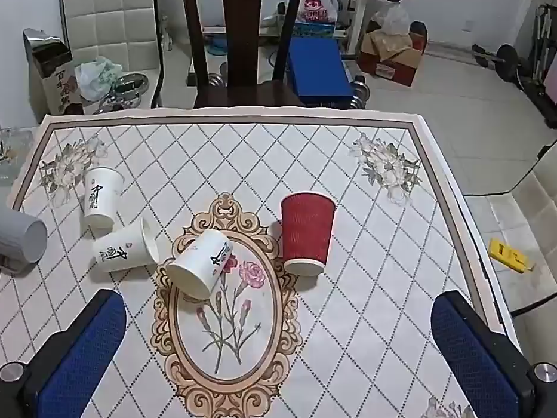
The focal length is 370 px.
To help someone find the grey mug seen at x=14, y=237, should I tell them to look right of the red ribbed paper cup seen at x=306, y=234 in the image?
no
Would the grey mug seen at x=14, y=237 need a longer hook than the dark wooden chair seen at x=242, y=27 to pull it in to the camera?
no
If the photo were flipped upside down, which of the dark wooden chair seen at x=242, y=27 or the grey mug seen at x=14, y=237 would end up nearer the bottom edge?
the dark wooden chair
Would turning the camera left swing it away from or toward the grey mug seen at x=14, y=237?
toward
